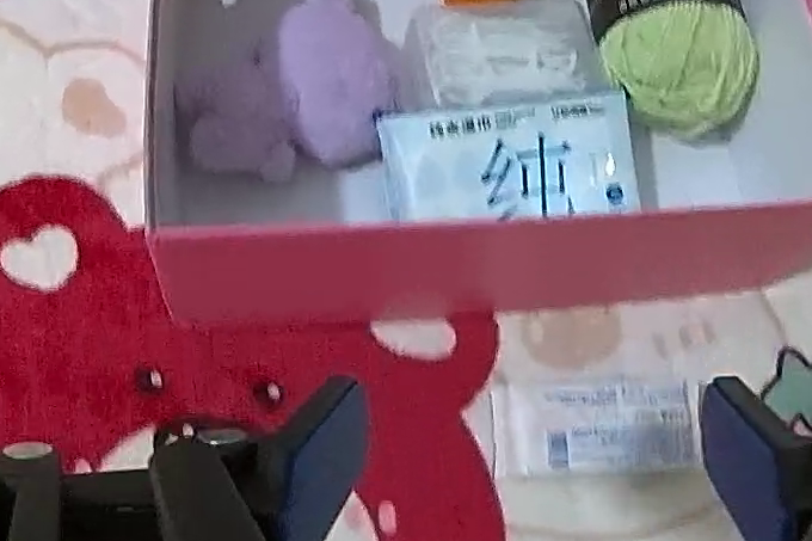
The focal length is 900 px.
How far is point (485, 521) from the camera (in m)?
0.350
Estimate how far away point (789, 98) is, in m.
0.410
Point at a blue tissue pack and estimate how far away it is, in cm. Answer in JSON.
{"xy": [511, 167], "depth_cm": 39.3}
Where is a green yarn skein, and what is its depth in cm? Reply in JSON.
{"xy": [672, 18], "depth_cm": 40.6}
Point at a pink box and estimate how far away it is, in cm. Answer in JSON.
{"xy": [517, 263], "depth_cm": 33.4}
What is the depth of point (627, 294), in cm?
39.7
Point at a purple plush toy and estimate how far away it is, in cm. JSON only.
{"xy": [290, 102], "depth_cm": 37.7}
